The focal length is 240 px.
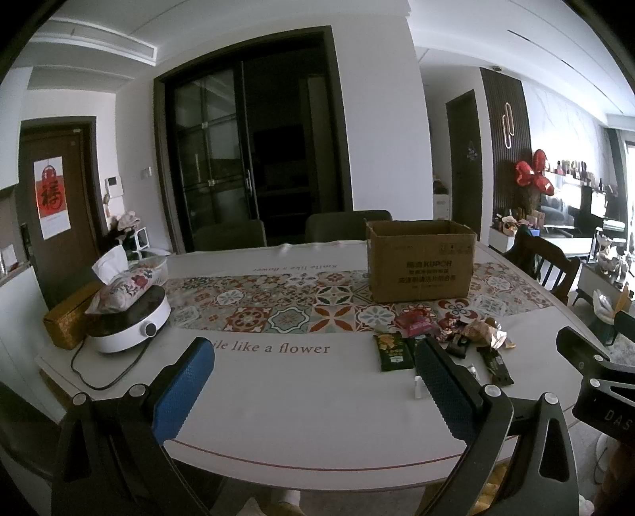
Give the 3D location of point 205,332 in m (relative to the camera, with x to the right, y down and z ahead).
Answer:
(-0.236, 0.136, 0.478)

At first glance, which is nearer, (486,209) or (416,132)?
(416,132)

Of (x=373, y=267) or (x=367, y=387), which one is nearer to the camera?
(x=367, y=387)

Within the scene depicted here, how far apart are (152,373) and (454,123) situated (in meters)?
4.074

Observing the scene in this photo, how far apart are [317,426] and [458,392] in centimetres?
25.4

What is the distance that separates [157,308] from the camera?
46.4cm

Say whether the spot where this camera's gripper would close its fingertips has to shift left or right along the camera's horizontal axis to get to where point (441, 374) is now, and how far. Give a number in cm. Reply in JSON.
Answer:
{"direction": "right", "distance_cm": 5.1}

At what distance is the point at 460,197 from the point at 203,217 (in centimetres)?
334.9

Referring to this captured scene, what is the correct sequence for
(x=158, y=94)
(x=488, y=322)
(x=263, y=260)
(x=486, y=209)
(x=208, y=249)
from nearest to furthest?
(x=488, y=322) < (x=263, y=260) < (x=208, y=249) < (x=158, y=94) < (x=486, y=209)

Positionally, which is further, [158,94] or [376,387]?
[158,94]

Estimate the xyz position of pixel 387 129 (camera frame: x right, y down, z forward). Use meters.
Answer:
(0.495, -0.956, 1.420)

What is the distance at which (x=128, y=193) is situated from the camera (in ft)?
5.758

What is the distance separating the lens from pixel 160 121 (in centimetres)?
150.3

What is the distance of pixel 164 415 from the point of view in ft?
0.200

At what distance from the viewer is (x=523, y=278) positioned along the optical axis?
1.694ft

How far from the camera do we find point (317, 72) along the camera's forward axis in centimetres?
141.5

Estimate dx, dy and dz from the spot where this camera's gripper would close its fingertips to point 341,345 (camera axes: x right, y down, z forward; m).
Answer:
(0.047, 0.097, 0.281)

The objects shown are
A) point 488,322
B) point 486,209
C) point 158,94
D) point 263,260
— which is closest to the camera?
point 488,322

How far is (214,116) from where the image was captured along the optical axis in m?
1.567

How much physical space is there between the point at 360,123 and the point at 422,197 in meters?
0.685

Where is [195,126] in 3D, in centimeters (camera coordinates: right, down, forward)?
(-99.9, -119.8, 160.4)

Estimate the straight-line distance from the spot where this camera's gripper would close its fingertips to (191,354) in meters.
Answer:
0.066

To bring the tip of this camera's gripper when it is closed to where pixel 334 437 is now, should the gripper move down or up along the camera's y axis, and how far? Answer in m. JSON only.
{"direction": "down", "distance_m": 0.169}

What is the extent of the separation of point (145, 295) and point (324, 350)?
47.6 cm

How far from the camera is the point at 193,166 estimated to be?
174.8cm

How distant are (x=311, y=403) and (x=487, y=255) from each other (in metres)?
0.755

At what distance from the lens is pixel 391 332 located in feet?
1.383
